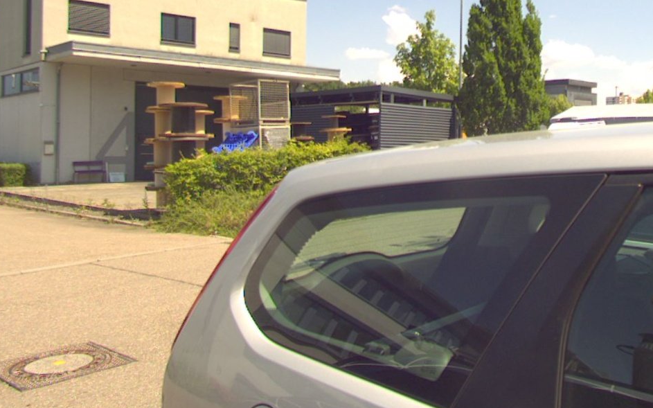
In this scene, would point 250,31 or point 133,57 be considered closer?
point 133,57

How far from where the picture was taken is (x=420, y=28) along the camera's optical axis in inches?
1316

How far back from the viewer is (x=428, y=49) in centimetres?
3287

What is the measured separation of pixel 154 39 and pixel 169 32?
37.3 inches

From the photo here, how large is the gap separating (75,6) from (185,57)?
16.0 feet

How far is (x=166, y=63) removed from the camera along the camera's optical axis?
27.7 metres

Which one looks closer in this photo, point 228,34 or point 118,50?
point 118,50

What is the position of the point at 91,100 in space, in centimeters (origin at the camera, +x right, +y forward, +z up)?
(-949, 2908, 412)

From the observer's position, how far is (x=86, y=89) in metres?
28.9

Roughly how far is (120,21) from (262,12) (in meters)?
7.01

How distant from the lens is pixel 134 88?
30.2 meters

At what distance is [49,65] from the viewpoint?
28.0 metres

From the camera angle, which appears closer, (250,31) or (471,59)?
(471,59)

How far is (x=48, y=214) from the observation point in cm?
1857

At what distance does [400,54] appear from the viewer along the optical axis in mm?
34606

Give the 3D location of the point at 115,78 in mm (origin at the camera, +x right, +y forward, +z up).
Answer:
(-8723, 29576, 5120)

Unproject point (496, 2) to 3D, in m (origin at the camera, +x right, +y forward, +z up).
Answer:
(6.62, 25.89, 7.63)

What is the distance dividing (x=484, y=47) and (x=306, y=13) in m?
12.2

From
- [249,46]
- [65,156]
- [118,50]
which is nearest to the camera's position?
[118,50]

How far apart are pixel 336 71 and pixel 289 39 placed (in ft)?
11.6

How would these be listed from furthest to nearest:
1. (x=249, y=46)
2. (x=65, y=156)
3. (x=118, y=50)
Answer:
(x=249, y=46) → (x=65, y=156) → (x=118, y=50)

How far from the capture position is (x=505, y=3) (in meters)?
25.8

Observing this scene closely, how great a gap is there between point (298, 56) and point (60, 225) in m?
21.3
